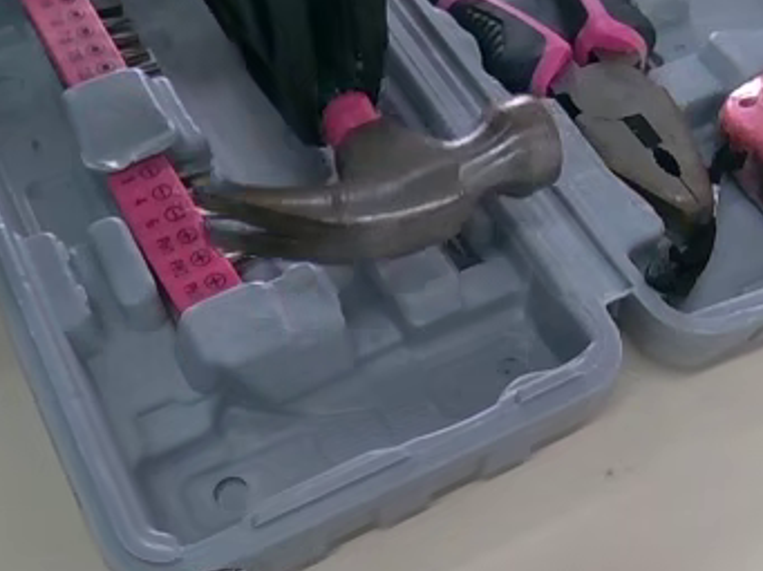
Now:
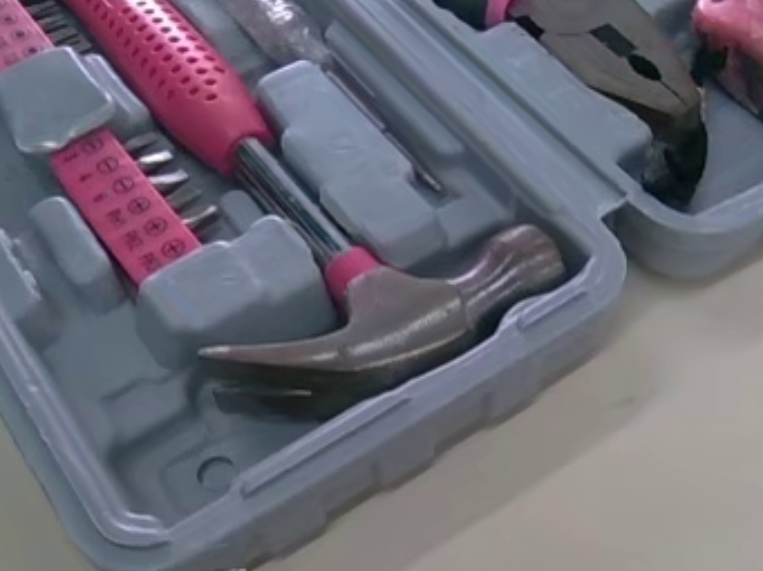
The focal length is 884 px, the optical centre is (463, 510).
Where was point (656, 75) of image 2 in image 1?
[676, 170]
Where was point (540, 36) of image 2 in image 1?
[576, 117]
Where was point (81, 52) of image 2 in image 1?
[150, 73]
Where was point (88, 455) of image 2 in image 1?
[118, 469]
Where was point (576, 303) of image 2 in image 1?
[572, 384]
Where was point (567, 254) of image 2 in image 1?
[571, 334]
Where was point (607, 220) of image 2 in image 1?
[611, 308]
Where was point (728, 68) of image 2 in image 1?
[745, 169]
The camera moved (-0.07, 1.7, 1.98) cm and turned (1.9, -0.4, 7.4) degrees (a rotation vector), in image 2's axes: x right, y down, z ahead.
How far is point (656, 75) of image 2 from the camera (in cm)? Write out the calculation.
In image 1: (676, 170)
Lens distortion: small
With the camera's turn undone = (676, 170) rotated by (-1.9, 0.4, -7.4) degrees = (637, 178)
Disparity in y = 178 - 75 = 103 px
Pixels from centre = 178 - 510 = -332 px
Depth = (focal length * move down - pixels from centre * move ahead) / disparity = (884 * 1.7 - (-332) * 1.98) / 103 = (1502.8 - (-657.36)) / 103 = 2160.16 / 103 = 21.0 cm
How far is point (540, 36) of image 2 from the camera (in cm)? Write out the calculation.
In image 1: (576, 117)
Lens distortion: small
With the camera's turn undone = (576, 117) rotated by (-1.9, 0.4, -7.4) degrees = (532, 140)
Disparity in y = 140 - 36 = 104 px
Pixels from centre = 140 - 510 = -370 px
Depth = (focal length * move down - pixels from centre * move ahead) / disparity = (884 * 1.7 - (-370) * 1.98) / 104 = (1502.8 - (-732.6)) / 104 = 2235.4 / 104 = 21.5 cm
